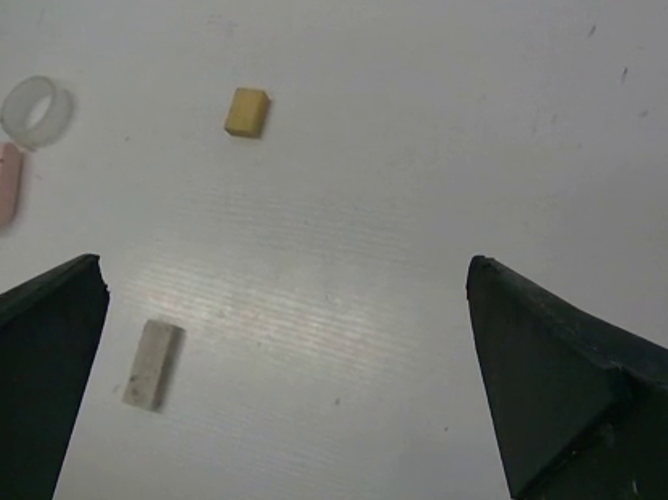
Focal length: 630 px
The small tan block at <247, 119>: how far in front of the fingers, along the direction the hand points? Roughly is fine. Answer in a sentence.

The axial distance from the jaws to the small tan block at <247, 119> is 236 mm.

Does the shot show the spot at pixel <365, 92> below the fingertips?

No.

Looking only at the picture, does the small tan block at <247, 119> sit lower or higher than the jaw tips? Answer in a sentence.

In the picture, the small tan block at <247, 119> appears higher than the jaw tips.

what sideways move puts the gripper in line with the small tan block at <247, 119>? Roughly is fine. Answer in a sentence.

The side-to-side move that centers the gripper on the small tan block at <247, 119> is 38 mm to the left.

